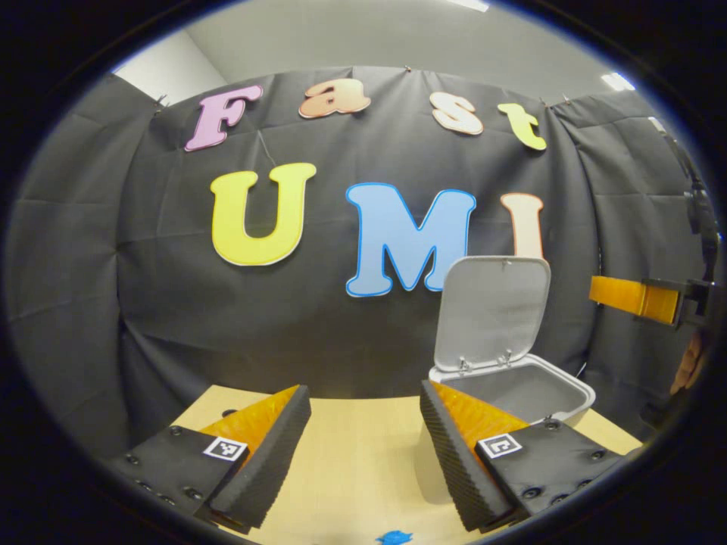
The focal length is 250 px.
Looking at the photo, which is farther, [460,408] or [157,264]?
[157,264]

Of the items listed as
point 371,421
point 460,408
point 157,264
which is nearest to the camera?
point 460,408

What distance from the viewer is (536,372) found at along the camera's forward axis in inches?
12.73

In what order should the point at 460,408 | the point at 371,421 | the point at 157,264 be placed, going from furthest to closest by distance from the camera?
the point at 157,264
the point at 371,421
the point at 460,408

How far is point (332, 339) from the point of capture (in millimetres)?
676

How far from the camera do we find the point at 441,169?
0.699 m

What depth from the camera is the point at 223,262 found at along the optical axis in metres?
0.653

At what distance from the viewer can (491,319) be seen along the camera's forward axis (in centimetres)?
35.5

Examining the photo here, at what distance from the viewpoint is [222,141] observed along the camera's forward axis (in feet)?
2.168

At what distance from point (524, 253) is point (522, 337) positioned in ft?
1.636

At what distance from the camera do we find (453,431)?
0.074 meters

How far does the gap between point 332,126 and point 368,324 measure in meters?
0.742

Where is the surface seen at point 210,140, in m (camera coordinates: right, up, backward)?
(-0.584, 0.583, -0.663)

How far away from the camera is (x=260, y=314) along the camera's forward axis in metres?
0.661

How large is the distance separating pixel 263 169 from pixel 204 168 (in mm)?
247

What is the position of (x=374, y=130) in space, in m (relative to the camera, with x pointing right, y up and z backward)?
(0.038, 0.543, -0.687)

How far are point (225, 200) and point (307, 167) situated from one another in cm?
29.0

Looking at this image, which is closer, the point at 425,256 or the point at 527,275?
the point at 527,275

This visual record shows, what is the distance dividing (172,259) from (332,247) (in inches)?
22.24

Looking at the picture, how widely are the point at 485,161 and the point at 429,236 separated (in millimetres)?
416

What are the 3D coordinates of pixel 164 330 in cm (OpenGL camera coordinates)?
(-71.9, -23.3, -63.4)

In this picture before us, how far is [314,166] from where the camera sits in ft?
2.220

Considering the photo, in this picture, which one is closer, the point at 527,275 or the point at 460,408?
the point at 460,408
